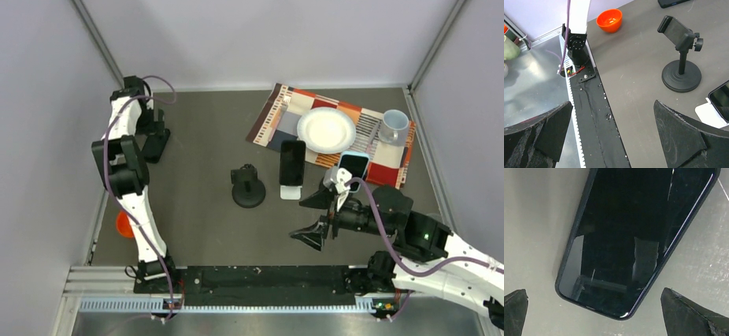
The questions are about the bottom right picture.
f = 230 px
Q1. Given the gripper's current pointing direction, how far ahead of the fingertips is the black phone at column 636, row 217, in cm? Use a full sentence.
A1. The axial distance from the jaws to the black phone at column 636, row 217 is 4.8 cm.

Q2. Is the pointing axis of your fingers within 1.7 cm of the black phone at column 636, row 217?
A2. no

